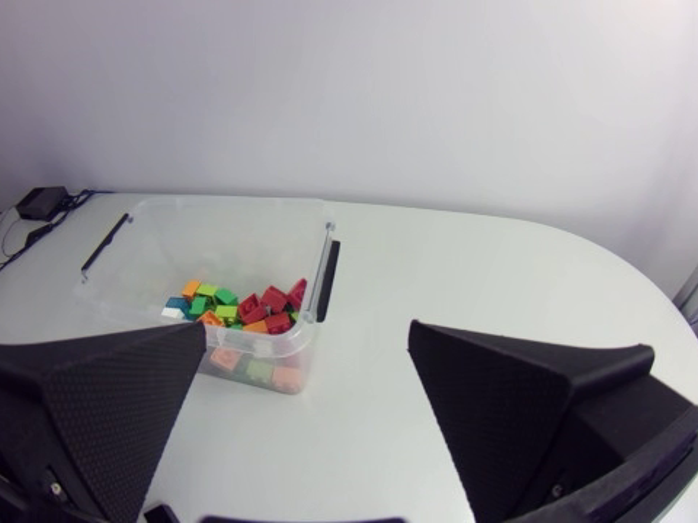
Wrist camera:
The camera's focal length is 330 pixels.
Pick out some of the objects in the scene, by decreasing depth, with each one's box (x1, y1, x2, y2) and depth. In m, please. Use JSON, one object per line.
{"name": "green toy block", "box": [214, 288, 238, 305], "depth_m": 0.471}
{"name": "green toy block", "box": [214, 305, 237, 325], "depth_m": 0.447}
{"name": "red toy block", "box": [286, 277, 307, 311], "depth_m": 0.436}
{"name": "red toy block", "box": [237, 293, 268, 324], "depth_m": 0.434}
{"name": "red toy block", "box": [260, 286, 288, 314], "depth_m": 0.434}
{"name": "clear plastic storage box", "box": [76, 196, 333, 394], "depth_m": 0.431}
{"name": "red toy block", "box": [265, 312, 291, 334], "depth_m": 0.427}
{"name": "orange toy block", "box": [272, 366, 302, 394], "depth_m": 0.351}
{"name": "green toy block", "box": [246, 359, 275, 385], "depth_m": 0.344}
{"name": "orange toy block", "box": [209, 347, 241, 372], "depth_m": 0.340}

